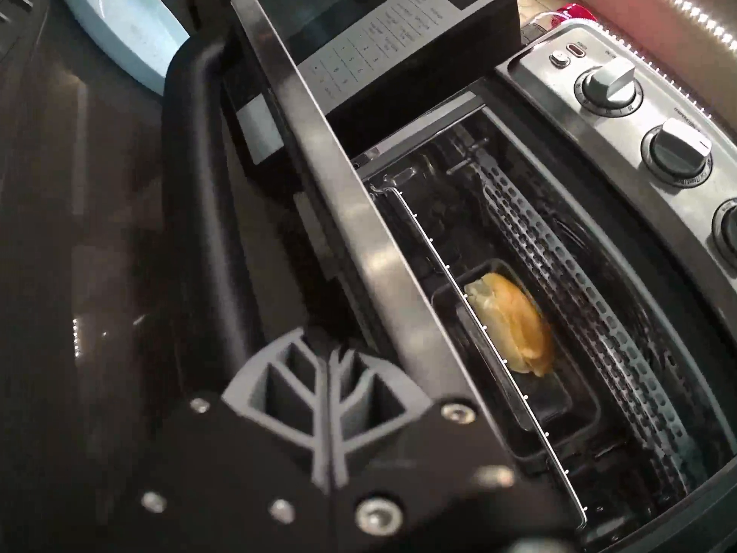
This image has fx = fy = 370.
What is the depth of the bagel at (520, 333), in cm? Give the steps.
Real size ≈ 9.3 cm
Edge pixels: (485, 274), (545, 374)
Apparent size = √((545 - 485)² + (374 - 274)²) = 117 px
Depth = focal length × real size / apparent size = 370 × 9.3 / 117 = 29.4 cm
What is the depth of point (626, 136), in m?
0.227
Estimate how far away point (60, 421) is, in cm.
10.0
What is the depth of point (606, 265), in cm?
24.2
